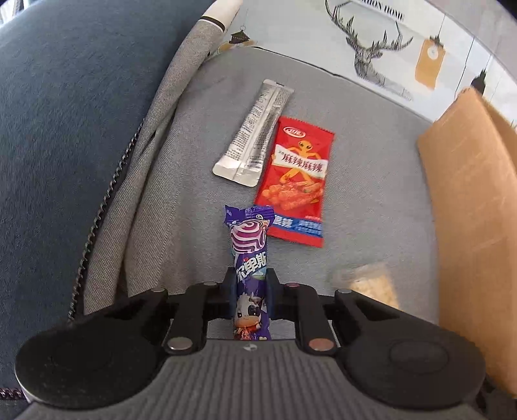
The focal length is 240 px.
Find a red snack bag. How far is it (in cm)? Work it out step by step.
Pixel: (293, 181)
Edge pixels: (264, 174), (324, 186)
Apparent span = sqrt((324 - 264)**2 + (186 - 174)**2) = 61 px
True span ~ 5.7 cm
Depth = focal length * true span / apparent span = 240 * 5.7 / 61 = 22.4 cm
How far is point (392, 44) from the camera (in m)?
0.326
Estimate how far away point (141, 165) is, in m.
0.171
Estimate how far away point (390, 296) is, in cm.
18.6
